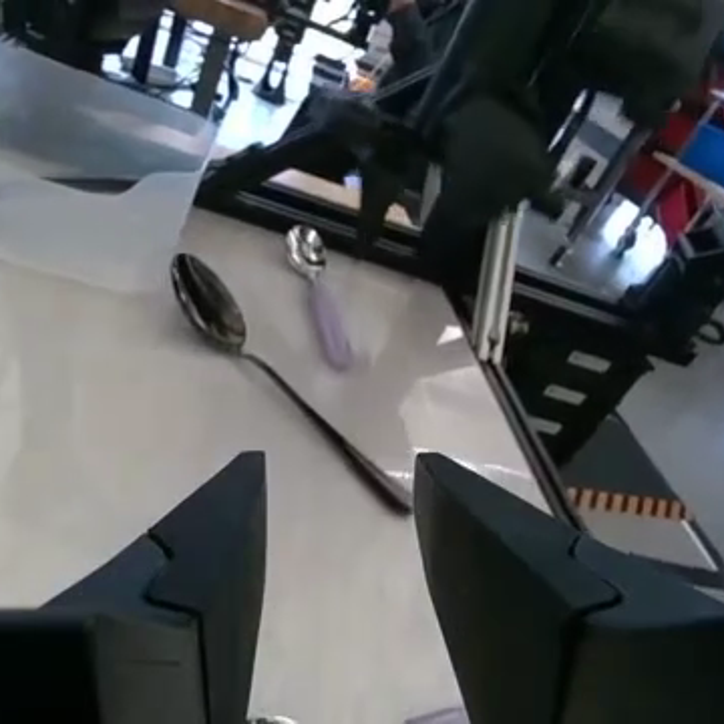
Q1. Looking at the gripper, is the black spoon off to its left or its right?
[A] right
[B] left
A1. [B]

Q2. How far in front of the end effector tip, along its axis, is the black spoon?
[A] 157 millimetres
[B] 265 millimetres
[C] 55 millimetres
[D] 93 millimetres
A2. [B]

